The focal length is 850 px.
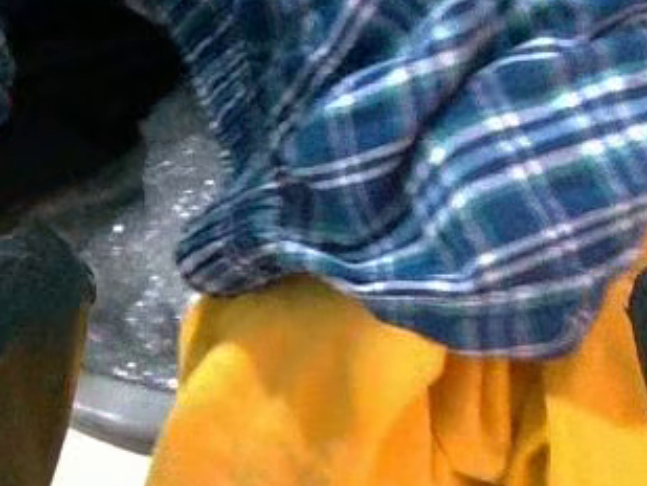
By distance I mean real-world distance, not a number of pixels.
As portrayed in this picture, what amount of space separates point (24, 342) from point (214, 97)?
15.4 centimetres

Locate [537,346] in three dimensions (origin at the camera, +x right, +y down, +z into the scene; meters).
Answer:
(0.041, 0.020, 0.163)

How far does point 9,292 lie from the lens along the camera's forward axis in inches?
3.23

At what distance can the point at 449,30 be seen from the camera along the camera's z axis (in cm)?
16.4

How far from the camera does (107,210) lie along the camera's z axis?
309 millimetres

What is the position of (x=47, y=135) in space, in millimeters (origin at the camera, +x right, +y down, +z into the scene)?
(-100, -39, 312)

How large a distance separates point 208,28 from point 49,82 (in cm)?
11.4

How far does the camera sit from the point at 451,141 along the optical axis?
0.160m

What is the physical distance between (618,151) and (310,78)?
0.064 metres

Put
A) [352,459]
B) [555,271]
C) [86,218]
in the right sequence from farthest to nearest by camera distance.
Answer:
[86,218]
[352,459]
[555,271]

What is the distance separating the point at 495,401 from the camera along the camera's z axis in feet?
0.691

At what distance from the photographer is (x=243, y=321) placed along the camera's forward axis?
20.3 cm

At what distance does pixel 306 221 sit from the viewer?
7.07 inches

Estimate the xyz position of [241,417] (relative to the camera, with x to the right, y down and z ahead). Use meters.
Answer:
(-0.019, 0.041, 0.199)

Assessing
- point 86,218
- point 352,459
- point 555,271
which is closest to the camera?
point 555,271

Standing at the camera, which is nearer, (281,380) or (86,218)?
(281,380)

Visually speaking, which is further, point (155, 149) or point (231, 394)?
point (155, 149)

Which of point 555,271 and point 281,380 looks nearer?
point 555,271

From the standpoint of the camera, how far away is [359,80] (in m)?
0.168

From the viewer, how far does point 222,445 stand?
201 millimetres

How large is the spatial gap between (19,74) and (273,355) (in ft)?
0.558

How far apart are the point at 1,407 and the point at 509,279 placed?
10.2 centimetres

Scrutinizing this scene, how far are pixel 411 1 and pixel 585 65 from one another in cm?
3.6
